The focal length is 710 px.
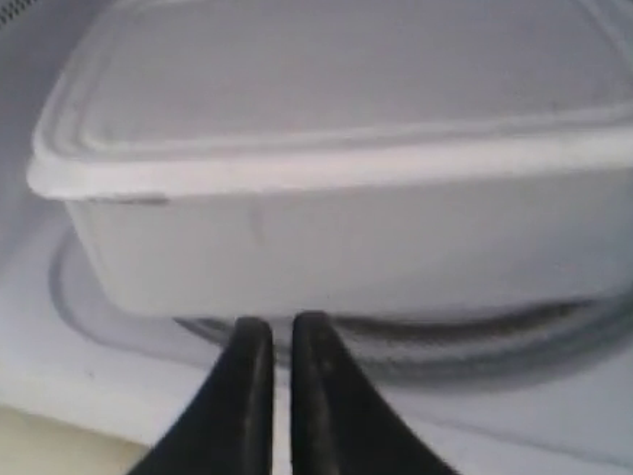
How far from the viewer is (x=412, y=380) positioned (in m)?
0.217

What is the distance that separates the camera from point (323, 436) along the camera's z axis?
0.082 meters

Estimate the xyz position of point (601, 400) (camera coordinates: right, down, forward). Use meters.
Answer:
(0.079, 0.045, 0.210)

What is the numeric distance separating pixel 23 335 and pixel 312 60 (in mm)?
135

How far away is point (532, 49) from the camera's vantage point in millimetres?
213

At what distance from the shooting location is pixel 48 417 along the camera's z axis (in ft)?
0.825

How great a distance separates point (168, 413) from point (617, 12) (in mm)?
188

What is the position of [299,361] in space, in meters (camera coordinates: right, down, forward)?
(-0.002, 0.017, 0.100)

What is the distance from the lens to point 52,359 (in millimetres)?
236

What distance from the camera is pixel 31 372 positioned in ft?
0.777

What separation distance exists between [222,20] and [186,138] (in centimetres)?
7.2

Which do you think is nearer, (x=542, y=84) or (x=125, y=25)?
(x=542, y=84)

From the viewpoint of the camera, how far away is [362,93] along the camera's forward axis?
0.665 feet

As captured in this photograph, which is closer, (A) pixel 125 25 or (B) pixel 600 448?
(B) pixel 600 448

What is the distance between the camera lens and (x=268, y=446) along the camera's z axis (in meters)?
0.085

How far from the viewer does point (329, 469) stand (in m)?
0.076

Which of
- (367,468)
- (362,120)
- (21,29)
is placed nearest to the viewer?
(367,468)

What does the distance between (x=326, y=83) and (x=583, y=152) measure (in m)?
0.073

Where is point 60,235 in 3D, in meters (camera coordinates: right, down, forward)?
(-0.101, -0.001, 0.278)

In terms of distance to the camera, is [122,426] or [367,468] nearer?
[367,468]

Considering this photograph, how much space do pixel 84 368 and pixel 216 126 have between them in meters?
0.093

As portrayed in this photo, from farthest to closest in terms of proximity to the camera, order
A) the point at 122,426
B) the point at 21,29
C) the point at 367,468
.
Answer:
the point at 21,29
the point at 122,426
the point at 367,468
